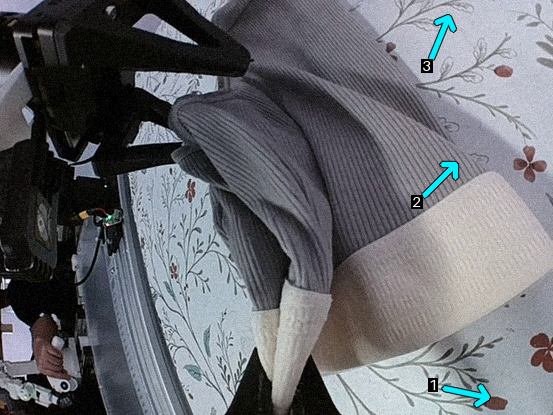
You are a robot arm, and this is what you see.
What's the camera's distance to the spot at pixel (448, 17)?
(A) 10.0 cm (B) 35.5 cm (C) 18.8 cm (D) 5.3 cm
A
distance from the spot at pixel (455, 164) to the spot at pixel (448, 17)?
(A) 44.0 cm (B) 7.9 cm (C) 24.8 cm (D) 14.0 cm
B
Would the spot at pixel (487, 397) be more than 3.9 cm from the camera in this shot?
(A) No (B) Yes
B
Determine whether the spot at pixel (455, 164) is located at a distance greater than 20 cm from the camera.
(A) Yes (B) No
B
